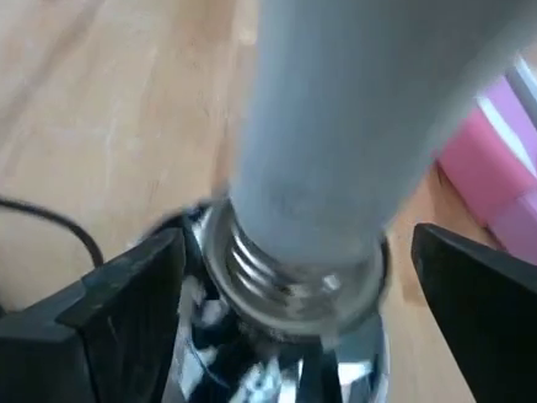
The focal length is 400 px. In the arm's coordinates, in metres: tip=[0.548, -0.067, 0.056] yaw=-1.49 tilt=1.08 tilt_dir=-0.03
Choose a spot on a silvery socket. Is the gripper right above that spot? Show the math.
Silvery socket: at (290, 286)
Spot straight below the gripper: (258, 322)
Offset right in the image ≈ -0.002 m
Offset up in the image ≈ -0.010 m (as if seen from straight overhead; perspective puts the point's pixel above the landing spot)
Image right, in the arm's axes = (cos(yaw), sin(yaw)) = (cos(-1.49), sin(-1.49)) = (0.081, -0.997)
Image up, in the arm's axes = (-sin(yaw), cos(yaw)) = (0.997, 0.081)
Move = offset right × image right + offset up × image up = -0.002 × (0.081, -0.997) + (-0.010) × (0.997, 0.081) = (-0.010, 0.001) m
New position = tip + move = (0.548, -0.067) + (-0.010, 0.001) = (0.538, -0.066) m
Length of the move = √((-0.010)² + 0.001²) = 0.010 m
Lined up (within 0.02 m)? 0.010 < 0.02, so yes
